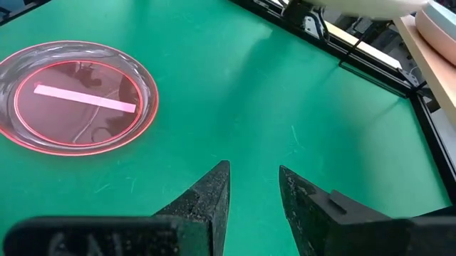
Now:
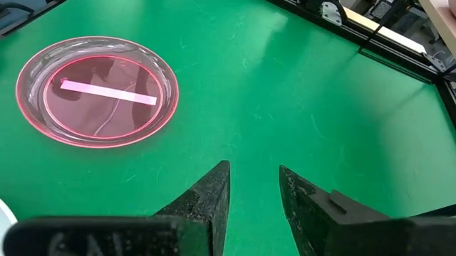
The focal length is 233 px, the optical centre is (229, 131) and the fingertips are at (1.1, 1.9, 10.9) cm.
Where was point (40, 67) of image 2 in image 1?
[12, 71]
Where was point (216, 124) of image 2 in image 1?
[196, 132]
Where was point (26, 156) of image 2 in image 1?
out of view
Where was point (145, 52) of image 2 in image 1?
[125, 59]
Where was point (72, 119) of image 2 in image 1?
[46, 125]
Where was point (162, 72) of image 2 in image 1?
[142, 79]
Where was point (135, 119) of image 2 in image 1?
[113, 126]
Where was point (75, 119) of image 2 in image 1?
[51, 126]
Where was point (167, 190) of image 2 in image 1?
[143, 200]
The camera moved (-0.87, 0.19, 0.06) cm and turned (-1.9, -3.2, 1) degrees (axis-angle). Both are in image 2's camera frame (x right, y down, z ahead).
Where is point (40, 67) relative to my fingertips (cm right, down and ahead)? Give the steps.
Same point in image 1: (12, 71)
Lens distortion: small
With the camera's turn undone = (12, 71) rotated by (1.9, 3.2, -1) degrees = (32, 69)
Shift in x = 32 - 40 = -8 px, too small to triangulate
Estimated depth: about 24.7 cm
Right of the camera: about -20.3 cm
Down from the camera: about -6.9 cm
Offset = (right, down, depth) - fingertips = (-20.3, -6.9, 24.7) - (1.1, 1.9, 10.9) = (-21.4, -8.8, 13.8) cm
Would the fingertips close on that exact spot? no
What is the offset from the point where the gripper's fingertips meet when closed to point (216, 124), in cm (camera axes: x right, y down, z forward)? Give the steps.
Same point in image 1: (196, 132)
Lens distortion: small
With the camera's turn undone = (196, 132) rotated by (1.9, 3.2, -1) degrees = (209, 125)
Shift in x = 209 - 216 = -7 px, too small to triangulate
Estimated depth: about 28.7 cm
Right of the camera = (x - centre x) * depth / focal length = (216 - 229) * 28.7 / 233 = -1.6 cm
Down from the camera = (y - centre y) * depth / focal length = (124 - 131) * 28.7 / 233 = -0.9 cm
Offset = (right, down, depth) - fingertips = (-1.6, -0.9, 28.7) - (1.1, 1.9, 10.9) = (-2.7, -2.8, 17.8) cm
Would the fingertips close on that exact spot? no
